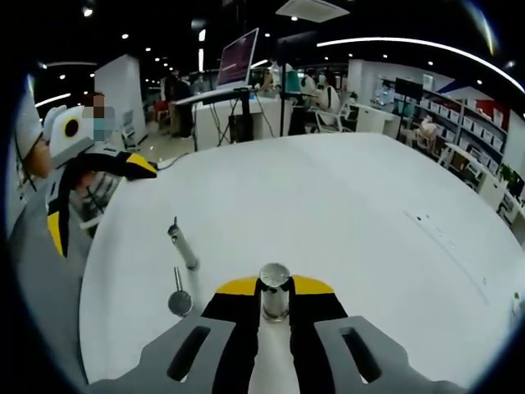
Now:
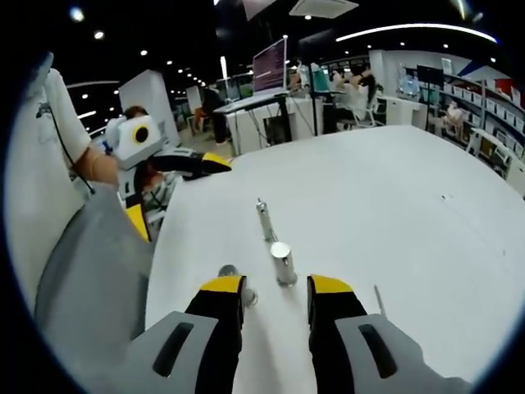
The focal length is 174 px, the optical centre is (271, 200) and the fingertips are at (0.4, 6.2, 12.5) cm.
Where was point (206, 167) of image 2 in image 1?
[130, 171]
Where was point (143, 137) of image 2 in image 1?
[72, 131]
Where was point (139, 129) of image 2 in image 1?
[68, 122]
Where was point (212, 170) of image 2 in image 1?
[136, 174]
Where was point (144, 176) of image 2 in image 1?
[76, 176]
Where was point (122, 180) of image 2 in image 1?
[51, 180]
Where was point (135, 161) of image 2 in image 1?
[65, 158]
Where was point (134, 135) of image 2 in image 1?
[64, 129]
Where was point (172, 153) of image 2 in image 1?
[101, 151]
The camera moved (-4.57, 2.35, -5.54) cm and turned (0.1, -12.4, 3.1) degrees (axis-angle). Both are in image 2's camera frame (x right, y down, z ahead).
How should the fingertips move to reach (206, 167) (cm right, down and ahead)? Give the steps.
In image 1: (130, 171)
Lens distortion: too large to triangulate
Depth by eye ≈ 24.9 cm
Right of the camera ≈ -9.9 cm
Down from the camera ≈ -4.9 cm
Offset = (right, down, depth) - fingertips = (-9.9, -4.9, 24.9) - (0.4, 6.2, 12.5) = (-10.3, -11.1, 12.4) cm
Between the fingers? no
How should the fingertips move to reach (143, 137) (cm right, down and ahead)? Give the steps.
In image 1: (72, 131)
Lens distortion: too large to triangulate
Depth by eye ≈ 19.0 cm
Right of the camera ≈ -18.6 cm
Down from the camera ≈ -9.1 cm
Offset = (right, down, depth) - fingertips = (-18.6, -9.1, 19.0) - (0.4, 6.2, 12.5) = (-19.0, -15.3, 6.5) cm
Between the fingers? no
